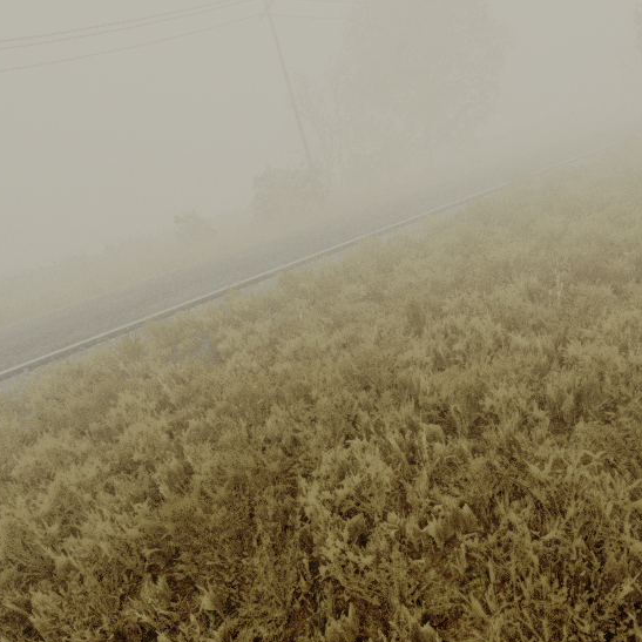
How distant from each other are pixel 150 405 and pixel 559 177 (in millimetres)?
13526

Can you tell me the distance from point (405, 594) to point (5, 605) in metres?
2.83

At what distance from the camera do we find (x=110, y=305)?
11895mm

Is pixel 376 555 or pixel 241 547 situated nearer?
pixel 376 555

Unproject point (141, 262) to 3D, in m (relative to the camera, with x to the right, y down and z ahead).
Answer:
(-10.27, -3.31, 21.73)

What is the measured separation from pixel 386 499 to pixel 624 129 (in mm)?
28131

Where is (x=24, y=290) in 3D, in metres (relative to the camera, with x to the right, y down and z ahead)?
(-18.85, -1.89, 24.10)

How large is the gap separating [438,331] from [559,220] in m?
4.63

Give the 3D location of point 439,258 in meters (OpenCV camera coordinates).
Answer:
(2.18, -1.13, 6.93)

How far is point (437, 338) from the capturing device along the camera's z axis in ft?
15.1

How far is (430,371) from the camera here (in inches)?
149

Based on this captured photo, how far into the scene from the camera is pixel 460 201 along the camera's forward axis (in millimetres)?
14130

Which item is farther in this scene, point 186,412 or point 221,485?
point 186,412

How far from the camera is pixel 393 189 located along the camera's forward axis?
2516 cm

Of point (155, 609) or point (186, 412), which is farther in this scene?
point (186, 412)

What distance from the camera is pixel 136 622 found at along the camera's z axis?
2.33 metres

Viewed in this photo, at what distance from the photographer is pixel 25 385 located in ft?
25.0

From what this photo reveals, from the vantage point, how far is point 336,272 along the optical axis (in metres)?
9.10

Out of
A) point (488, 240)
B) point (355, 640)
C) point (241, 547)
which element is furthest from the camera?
point (488, 240)

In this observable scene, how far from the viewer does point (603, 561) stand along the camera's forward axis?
6.68 feet

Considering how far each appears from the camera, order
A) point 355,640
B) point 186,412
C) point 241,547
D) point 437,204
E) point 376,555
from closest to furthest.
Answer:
1. point 355,640
2. point 376,555
3. point 241,547
4. point 186,412
5. point 437,204

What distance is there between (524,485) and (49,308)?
19.6m
